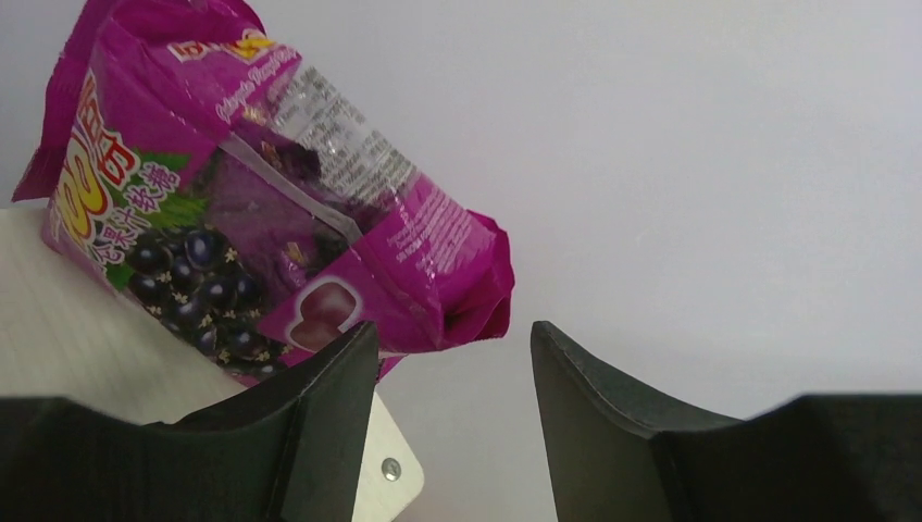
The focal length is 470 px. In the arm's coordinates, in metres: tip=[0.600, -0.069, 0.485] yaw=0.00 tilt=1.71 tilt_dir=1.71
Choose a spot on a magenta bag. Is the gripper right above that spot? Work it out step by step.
Magenta bag: at (245, 211)
Going straight down, the gripper lands at: (431, 343)
Offset right in the image ~ -0.069 m
Offset up in the image ~ 0.020 m
Image right, in the arm's axes = (cos(yaw), sin(yaw)) = (cos(0.00), sin(0.00)) = (1.000, 0.000)
Image up, in the arm's axes = (-sin(yaw), cos(yaw)) = (0.000, 1.000)
Move = offset right * image right + offset up * image up = -0.069 * (1.000, 0.000) + 0.020 * (0.000, 1.000) = (-0.069, 0.020) m
New position = tip + move = (0.600, -0.069) + (-0.069, 0.020) = (0.531, -0.049) m
Length of the move = sqrt((-0.069)**2 + 0.020**2) = 0.072 m
Lined up (within 0.02 m)? 0.072 >= 0.02, so no
